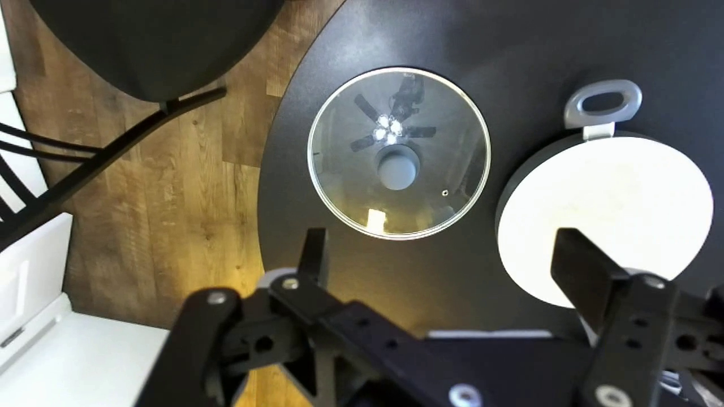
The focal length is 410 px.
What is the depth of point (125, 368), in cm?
180.6
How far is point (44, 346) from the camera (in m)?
1.855
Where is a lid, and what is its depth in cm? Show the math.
Location: (398, 147)
Opposite edges: (307, 153), (490, 153)
Size in the image = 490 - 307 = 183 px
True size ≈ 26.6 cm
Depth = focal length · true size / size in the image = 410 · 26.6 / 183 = 59.6 cm
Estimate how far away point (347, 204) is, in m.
0.653
